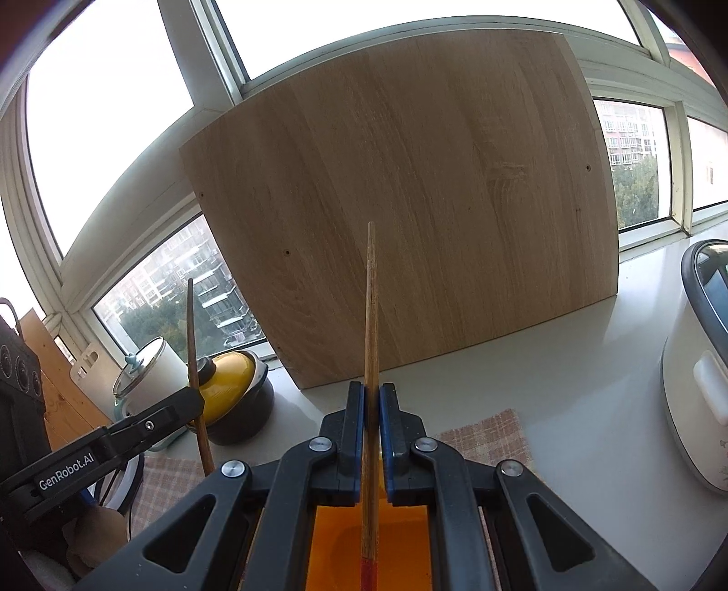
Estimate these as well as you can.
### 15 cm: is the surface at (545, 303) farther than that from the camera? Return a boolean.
True

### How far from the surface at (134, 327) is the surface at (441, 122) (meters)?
0.799 m.

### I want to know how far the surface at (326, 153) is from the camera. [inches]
10.6 in.

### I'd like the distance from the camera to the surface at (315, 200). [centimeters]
29.5 cm.

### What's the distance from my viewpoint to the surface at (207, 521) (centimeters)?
4.4 cm.

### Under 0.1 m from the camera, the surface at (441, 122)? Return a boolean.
False

